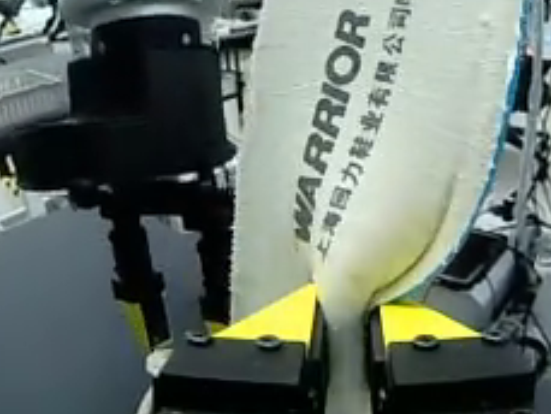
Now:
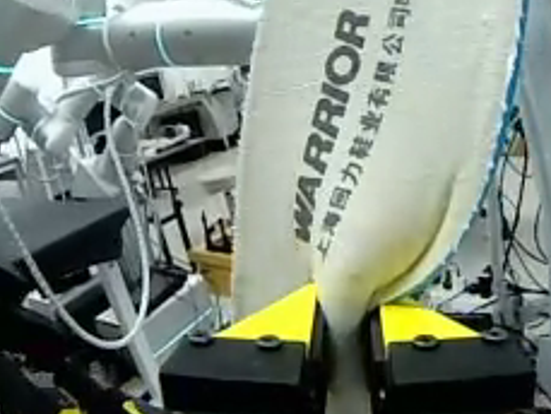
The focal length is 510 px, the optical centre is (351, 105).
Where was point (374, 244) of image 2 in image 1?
moved
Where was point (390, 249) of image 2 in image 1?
moved
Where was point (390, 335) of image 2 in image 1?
on the gripper
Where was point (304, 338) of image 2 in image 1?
on the gripper
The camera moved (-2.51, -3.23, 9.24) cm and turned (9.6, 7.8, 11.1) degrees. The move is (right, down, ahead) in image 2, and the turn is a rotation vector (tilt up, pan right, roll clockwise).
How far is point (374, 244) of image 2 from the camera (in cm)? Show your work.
Match in image 1: it moved, so can't triangulate
Depth by eye ~ 10.3 cm
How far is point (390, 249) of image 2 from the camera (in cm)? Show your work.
Match in image 1: it moved, so can't triangulate
Depth by eye ~ 10.2 cm
